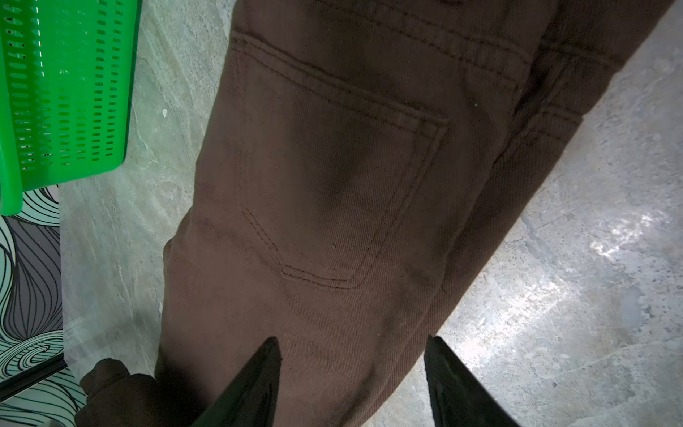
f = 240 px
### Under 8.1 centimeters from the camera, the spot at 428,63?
no

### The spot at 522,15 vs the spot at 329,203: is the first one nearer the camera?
yes

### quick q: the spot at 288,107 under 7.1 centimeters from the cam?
no

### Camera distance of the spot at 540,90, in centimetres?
10 centimeters

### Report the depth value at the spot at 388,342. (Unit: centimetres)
15 centimeters

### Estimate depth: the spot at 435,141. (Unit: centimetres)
11 centimeters

